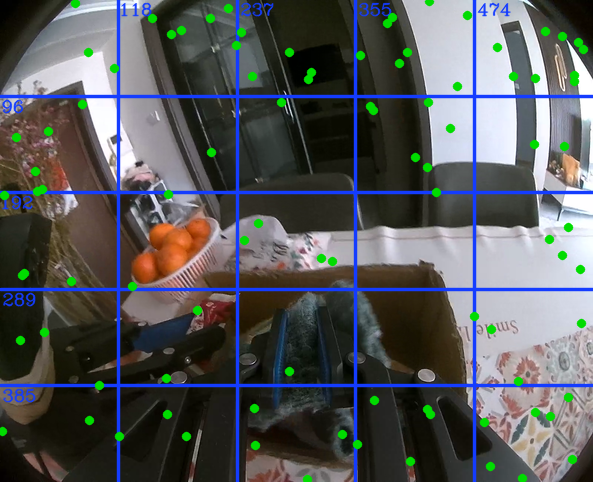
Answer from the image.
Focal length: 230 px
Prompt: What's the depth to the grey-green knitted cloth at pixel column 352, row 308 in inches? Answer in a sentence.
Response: Measured from the camera, the grey-green knitted cloth at pixel column 352, row 308 is 4.5in away.

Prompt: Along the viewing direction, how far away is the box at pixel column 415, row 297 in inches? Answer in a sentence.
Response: The camera is separated from the box at pixel column 415, row 297 by 7.4in.

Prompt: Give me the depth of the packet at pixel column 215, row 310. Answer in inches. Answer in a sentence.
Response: As far as I can tell, the packet at pixel column 215, row 310 is 5.8in from the camera.

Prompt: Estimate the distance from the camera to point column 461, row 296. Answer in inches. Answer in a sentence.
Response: The image puts point column 461, row 296 at a depth of 11.5in.

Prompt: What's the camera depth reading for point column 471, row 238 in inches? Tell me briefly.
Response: Point column 471, row 238 lies at roughly 14.8in from the camera.

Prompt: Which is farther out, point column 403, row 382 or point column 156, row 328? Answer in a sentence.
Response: Between point column 403, row 382 and point column 156, row 328, the greater distance from the camera belongs to point column 156, row 328.

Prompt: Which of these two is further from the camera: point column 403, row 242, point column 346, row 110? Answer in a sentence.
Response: Given point column 403, row 242 and point column 346, row 110, the farther one from the lens is point column 346, row 110.

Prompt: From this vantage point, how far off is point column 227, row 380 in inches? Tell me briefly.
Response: Point column 227, row 380 is at a depth of 2.6in.

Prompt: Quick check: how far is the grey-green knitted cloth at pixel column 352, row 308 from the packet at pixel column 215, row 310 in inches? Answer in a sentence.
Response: The 3D distance between the grey-green knitted cloth at pixel column 352, row 308 and the packet at pixel column 215, row 310 comes to 3.7in.

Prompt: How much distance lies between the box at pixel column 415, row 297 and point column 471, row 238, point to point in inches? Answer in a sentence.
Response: The straight-line distance between the box at pixel column 415, row 297 and point column 471, row 238 is 12.6in.

